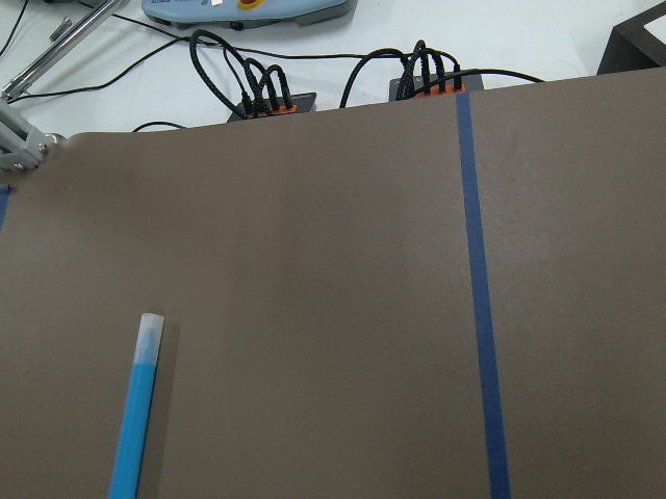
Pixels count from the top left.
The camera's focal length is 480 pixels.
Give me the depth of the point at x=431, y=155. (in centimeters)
36.1cm from the camera.
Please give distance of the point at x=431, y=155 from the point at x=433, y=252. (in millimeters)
About 80mm, straight-line.
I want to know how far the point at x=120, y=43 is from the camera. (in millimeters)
Maybe 674mm.
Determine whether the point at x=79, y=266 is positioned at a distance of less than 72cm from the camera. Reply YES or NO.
YES
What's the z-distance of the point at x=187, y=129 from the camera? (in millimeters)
Roughly 425mm from the viewpoint.
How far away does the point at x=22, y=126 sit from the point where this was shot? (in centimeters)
I'd say 41.5cm.
